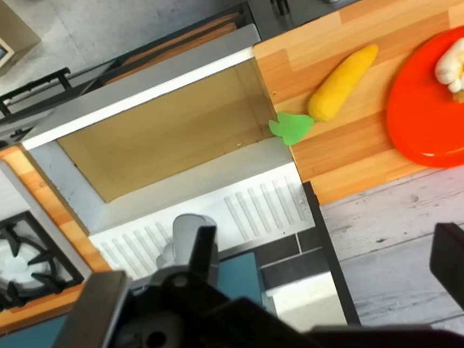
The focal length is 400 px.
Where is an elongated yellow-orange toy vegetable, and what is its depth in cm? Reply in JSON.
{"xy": [337, 87], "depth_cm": 47.4}
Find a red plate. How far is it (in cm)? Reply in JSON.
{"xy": [447, 133], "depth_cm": 53.0}
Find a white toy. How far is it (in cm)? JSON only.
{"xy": [459, 68], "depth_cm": 44.2}
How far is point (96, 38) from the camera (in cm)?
102.4
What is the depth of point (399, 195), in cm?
55.8
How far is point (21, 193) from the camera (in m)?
0.572
